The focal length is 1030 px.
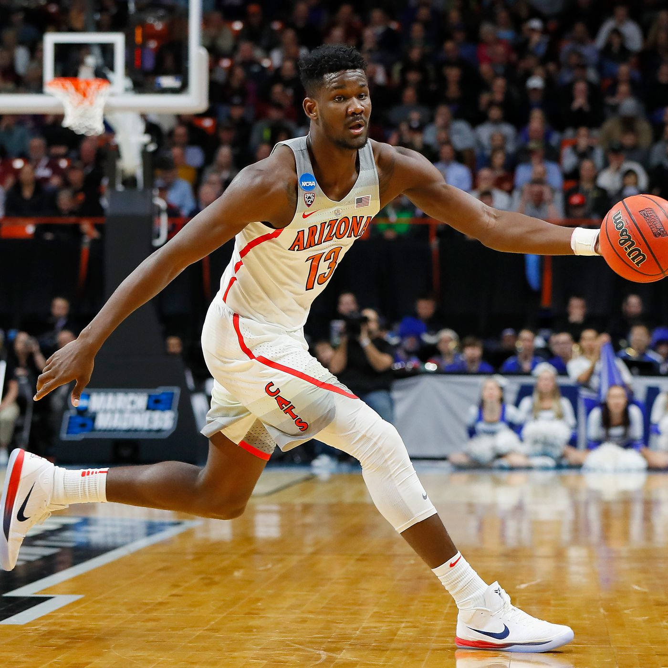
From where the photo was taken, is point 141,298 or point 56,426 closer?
point 141,298

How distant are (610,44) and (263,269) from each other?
1385 cm

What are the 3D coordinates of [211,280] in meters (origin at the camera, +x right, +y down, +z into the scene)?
(-1.63, -0.72, 13.77)

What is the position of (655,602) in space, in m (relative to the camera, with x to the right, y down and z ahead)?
(1.49, 1.24, 4.78)

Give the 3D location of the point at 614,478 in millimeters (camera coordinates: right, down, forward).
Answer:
(2836, 1458, 10422)

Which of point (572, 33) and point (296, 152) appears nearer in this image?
point (296, 152)

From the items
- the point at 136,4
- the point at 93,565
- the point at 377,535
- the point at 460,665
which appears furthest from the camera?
the point at 136,4

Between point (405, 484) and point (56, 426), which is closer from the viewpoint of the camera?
point (405, 484)

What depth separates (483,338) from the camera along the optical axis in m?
13.6

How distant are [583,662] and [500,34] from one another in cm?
1461

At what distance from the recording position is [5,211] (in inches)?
559

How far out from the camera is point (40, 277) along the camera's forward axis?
1398cm

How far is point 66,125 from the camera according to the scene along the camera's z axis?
10484 mm

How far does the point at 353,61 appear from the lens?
13.0 ft

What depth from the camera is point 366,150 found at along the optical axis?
13.8ft

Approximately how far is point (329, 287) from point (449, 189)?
9.25m

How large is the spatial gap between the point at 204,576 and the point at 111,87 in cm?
675

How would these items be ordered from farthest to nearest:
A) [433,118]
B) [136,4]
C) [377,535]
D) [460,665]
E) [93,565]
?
[433,118]
[136,4]
[377,535]
[93,565]
[460,665]

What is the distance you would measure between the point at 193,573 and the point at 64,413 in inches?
246

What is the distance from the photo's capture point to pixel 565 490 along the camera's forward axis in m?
9.31

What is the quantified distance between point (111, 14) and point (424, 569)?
25.9 feet

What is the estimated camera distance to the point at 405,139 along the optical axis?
47.3ft

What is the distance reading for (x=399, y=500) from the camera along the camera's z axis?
13.1ft
